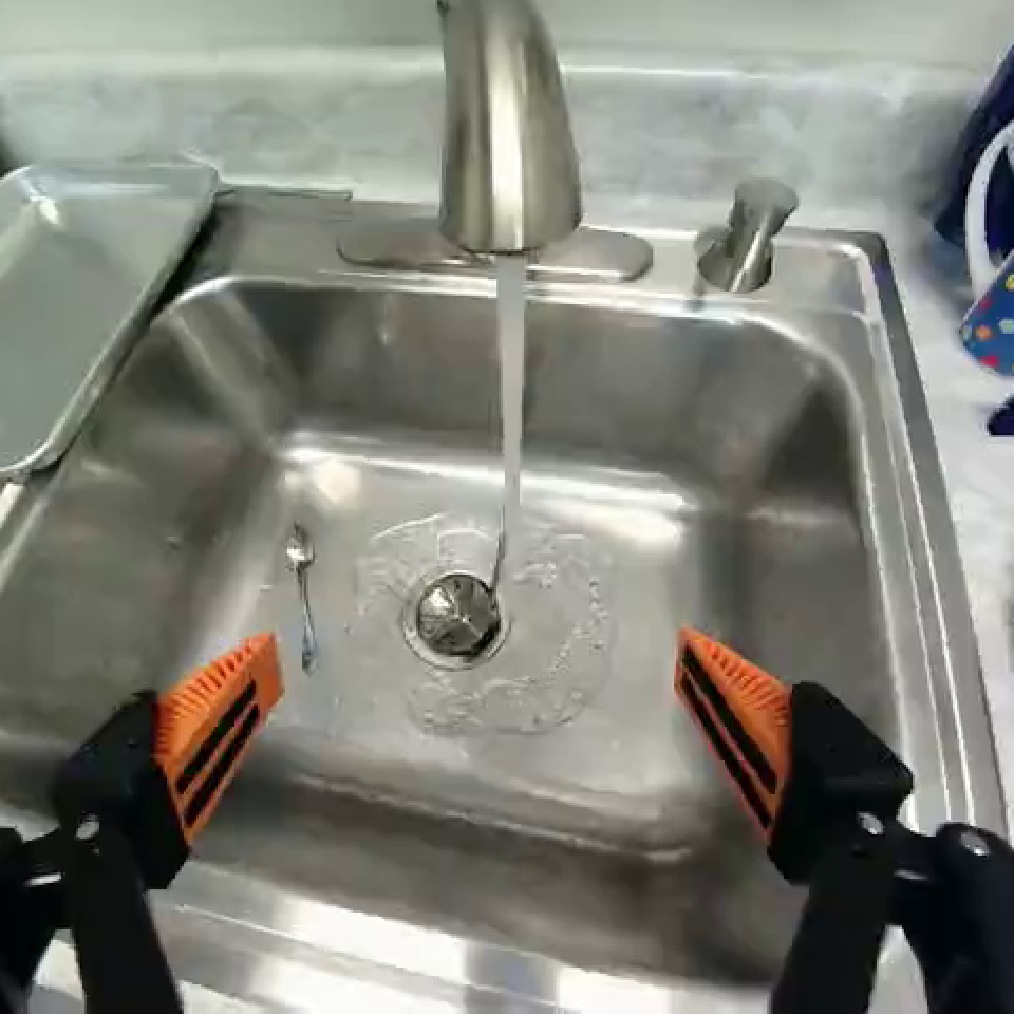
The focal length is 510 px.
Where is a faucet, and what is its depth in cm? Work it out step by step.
Pixel: (512, 178)
Edge pixels: (445, 127), (568, 125)
Size in pixels = √((568 − 445)² + (127 − 125)²) = 123 px
Actual size ≈ 4.3 cm
Distance = focal length × actual size ÷ size in pixels = 510 × 4.3 ÷ 123 = 17.8 cm
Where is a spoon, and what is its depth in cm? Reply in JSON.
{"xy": [296, 548], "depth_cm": 54.5}
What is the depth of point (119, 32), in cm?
40.2
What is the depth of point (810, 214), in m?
0.408
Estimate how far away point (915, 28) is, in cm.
32.0
